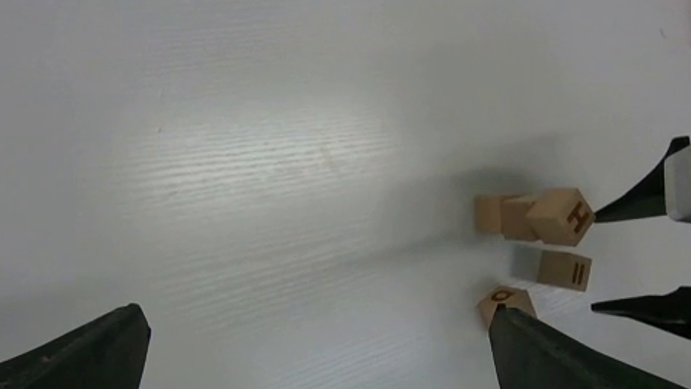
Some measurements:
Operator: If you stood in front of the camera looking at it, would the small wood block at <561, 218> be on your right?
a. yes b. no
Robot: b. no
Operator: After spinning the image a half circle, would the plain wooden cube at <508, 296> lie right or left of centre?
a. left b. right
Robot: a. left
Operator: If you had to point to where the plain wooden cube at <508, 296> is, would you point left or right of centre?
a. right b. left
Robot: a. right
Operator: Starting a slow downward pan at the top of the picture, which would a viewer see before the other: the plain wooden cube at <508, 296> or the small wood block at <561, 218>?
a. the small wood block b. the plain wooden cube
Robot: a. the small wood block
